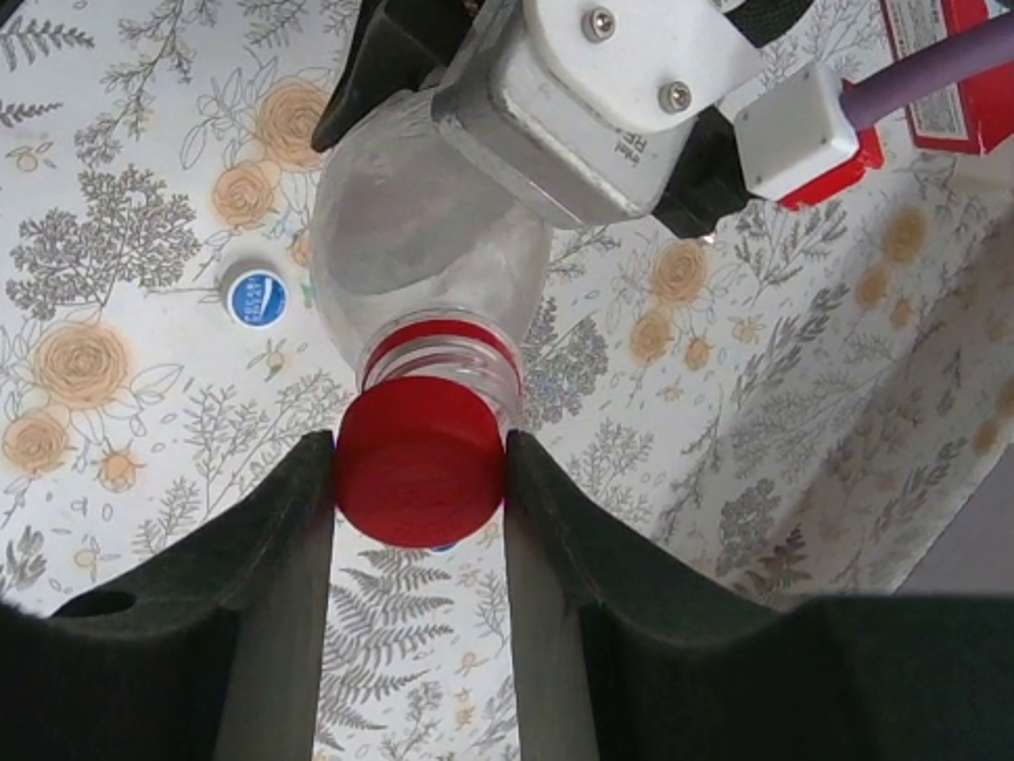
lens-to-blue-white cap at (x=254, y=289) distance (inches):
14.8
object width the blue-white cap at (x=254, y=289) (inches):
1.1
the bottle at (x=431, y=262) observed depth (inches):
7.1
